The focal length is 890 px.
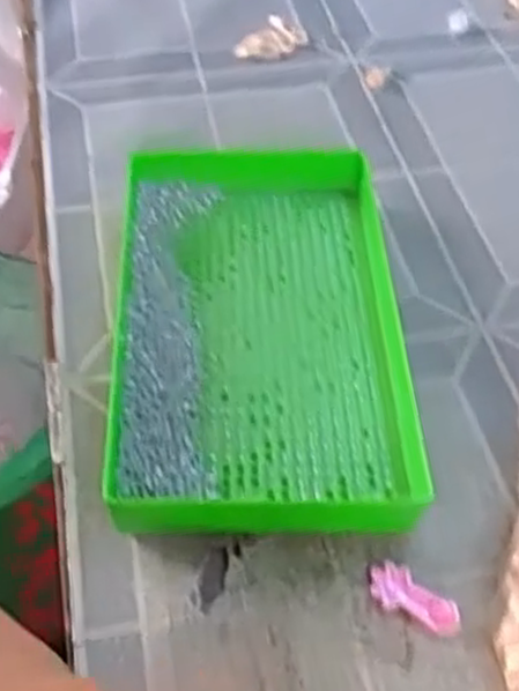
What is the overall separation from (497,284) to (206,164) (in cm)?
19.1

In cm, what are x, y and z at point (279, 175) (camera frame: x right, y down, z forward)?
(1.2, -10.7, 55.5)

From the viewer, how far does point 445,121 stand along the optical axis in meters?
0.633

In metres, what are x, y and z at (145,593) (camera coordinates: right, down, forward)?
(-0.053, 0.113, 0.410)

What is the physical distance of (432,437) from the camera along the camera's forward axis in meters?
0.480

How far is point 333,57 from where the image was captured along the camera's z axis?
2.222 ft

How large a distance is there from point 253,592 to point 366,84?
40.3 centimetres

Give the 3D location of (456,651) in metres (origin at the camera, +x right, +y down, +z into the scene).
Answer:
(0.084, 0.131, 0.398)

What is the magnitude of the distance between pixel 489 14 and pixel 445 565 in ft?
1.622

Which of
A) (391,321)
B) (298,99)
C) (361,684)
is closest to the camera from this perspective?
(361,684)

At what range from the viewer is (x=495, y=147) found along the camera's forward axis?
60.1cm

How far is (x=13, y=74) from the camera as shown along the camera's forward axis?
1.017 m

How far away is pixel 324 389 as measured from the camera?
47.1 centimetres

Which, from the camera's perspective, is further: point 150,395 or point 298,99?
point 298,99

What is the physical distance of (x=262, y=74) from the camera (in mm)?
671

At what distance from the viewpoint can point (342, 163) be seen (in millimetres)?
553

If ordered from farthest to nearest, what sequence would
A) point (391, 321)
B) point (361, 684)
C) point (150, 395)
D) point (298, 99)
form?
point (298, 99) → point (391, 321) → point (150, 395) → point (361, 684)

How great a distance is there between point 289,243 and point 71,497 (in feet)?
0.656

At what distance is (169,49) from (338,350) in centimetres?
31.9

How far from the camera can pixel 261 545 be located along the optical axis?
0.424 m

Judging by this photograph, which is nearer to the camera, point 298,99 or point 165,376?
point 165,376

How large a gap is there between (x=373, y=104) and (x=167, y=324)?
268 millimetres

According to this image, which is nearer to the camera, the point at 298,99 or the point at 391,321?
the point at 391,321
